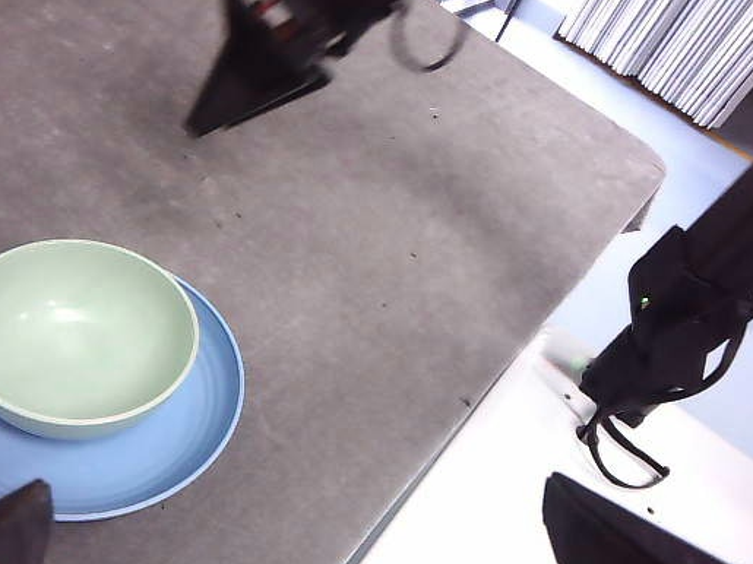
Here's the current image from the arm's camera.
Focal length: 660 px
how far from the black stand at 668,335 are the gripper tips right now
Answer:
44.5 cm.
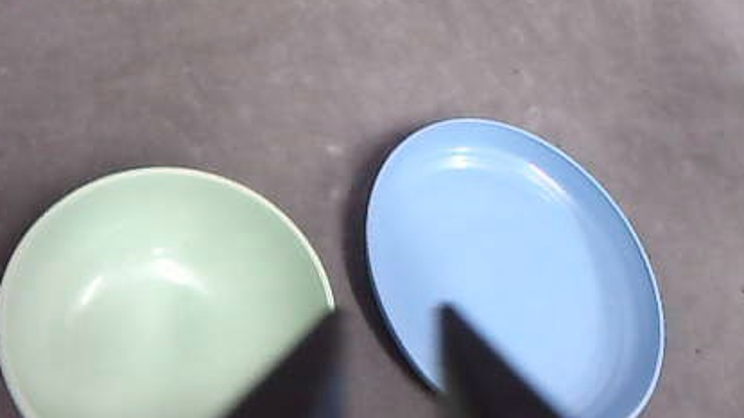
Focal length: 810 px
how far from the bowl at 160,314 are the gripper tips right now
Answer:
28.7 cm.
